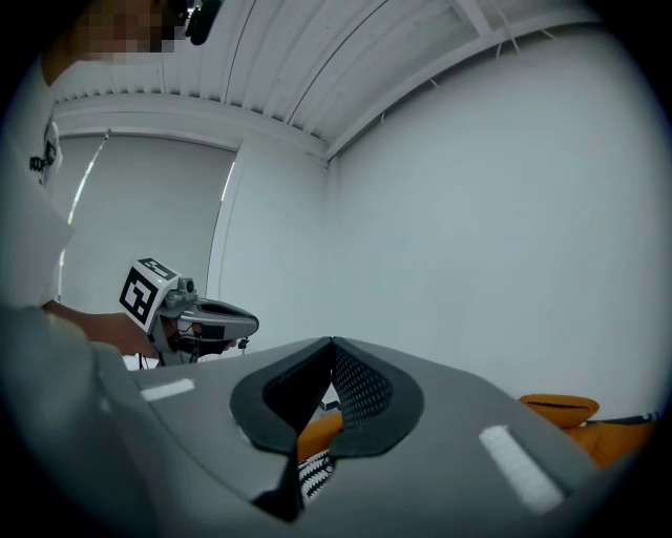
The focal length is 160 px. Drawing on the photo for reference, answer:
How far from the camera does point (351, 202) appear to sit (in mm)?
1516

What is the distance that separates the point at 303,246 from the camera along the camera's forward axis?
1.602 meters

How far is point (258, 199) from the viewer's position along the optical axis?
137.7cm

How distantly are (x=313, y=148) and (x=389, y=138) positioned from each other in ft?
3.093

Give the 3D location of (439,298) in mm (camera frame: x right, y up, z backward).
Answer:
(571, -186, -784)

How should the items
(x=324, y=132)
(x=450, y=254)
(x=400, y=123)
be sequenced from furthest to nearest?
1. (x=324, y=132)
2. (x=400, y=123)
3. (x=450, y=254)

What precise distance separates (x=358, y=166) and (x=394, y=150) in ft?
1.471

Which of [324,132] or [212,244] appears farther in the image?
[324,132]

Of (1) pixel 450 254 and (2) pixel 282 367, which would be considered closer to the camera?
(2) pixel 282 367

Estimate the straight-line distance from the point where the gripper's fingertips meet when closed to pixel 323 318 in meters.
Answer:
1.538

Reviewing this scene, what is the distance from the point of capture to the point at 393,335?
97.6 centimetres

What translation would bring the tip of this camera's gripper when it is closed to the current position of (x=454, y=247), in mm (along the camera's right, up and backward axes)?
(649, 152, -645)

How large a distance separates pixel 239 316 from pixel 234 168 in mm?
1694

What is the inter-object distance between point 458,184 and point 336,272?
3.960 ft

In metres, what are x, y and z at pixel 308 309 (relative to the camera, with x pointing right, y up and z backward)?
(-0.290, -0.446, -1.561)

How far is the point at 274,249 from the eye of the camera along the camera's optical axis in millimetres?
1430

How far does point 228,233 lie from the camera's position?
120.9 centimetres

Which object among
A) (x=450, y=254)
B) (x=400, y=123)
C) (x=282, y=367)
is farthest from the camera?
(x=400, y=123)

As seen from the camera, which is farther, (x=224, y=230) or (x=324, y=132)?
(x=324, y=132)

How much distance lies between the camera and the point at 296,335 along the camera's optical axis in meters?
1.461

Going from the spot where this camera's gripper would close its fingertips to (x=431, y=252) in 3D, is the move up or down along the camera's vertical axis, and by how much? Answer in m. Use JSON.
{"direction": "up", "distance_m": 0.129}

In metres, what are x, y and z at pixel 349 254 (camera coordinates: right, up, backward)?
(0.112, 0.097, -1.433)

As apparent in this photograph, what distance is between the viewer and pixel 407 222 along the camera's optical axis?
1007mm

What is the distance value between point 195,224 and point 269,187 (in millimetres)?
809

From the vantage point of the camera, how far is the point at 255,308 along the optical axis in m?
1.285

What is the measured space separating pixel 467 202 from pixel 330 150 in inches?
65.76

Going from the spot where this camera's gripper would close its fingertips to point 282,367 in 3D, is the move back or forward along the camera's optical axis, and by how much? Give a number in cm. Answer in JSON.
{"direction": "back", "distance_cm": 3.9}
